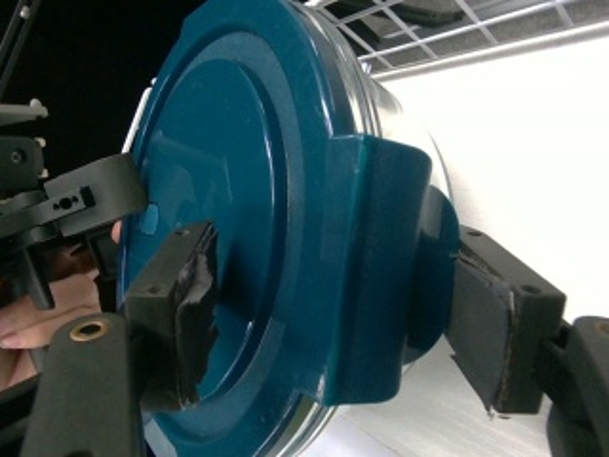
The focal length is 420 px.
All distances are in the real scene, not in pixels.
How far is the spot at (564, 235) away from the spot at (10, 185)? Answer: About 35.5 cm.
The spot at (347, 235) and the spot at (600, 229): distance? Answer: About 29.1 cm.
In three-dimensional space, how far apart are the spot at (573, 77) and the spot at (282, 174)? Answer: About 32.6 cm.
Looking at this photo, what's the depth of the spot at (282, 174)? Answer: About 8.2 cm.
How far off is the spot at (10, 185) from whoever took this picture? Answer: About 21.4 cm.
